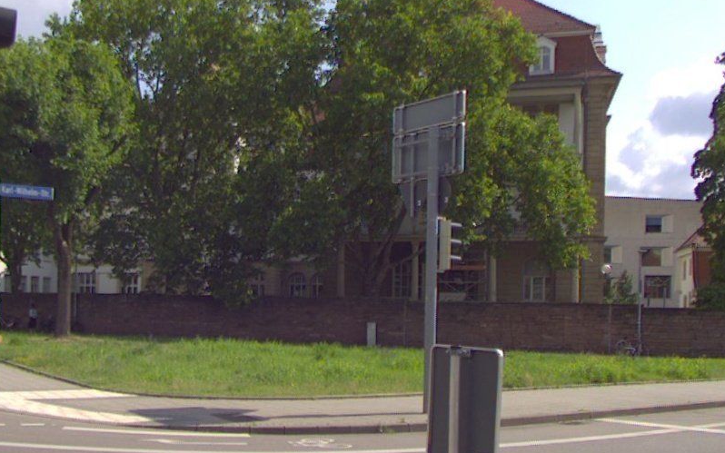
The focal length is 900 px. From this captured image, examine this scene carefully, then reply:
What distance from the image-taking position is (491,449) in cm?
1157

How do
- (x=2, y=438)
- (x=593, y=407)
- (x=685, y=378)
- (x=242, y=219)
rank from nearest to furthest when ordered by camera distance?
(x=2, y=438) < (x=593, y=407) < (x=685, y=378) < (x=242, y=219)

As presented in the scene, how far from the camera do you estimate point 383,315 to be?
4455 centimetres

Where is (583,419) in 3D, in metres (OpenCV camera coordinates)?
(3.67, 3.17, 15.86)

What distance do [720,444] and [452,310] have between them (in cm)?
3123

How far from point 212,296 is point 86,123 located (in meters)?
19.6

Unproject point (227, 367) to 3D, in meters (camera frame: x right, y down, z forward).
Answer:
(-3.01, 3.01, 19.74)

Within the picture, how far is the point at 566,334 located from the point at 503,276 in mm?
13177

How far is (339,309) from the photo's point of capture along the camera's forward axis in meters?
45.0

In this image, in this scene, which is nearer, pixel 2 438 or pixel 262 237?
pixel 2 438

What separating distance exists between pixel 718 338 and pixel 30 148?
3135cm

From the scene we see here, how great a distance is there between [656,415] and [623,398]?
2.14m

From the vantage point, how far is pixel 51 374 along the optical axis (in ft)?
56.9

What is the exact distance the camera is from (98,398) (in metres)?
14.4

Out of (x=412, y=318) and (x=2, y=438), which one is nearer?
(x=2, y=438)

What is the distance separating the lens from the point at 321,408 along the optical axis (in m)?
14.7

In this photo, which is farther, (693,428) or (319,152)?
(319,152)

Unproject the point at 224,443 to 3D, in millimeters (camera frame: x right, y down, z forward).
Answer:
(-1715, 2599, 10953)

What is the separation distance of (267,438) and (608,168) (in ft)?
156

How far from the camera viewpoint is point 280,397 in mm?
15688

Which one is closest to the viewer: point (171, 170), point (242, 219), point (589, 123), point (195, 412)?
point (195, 412)

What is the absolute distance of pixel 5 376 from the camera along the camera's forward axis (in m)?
16.6

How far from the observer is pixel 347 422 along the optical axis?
13257mm
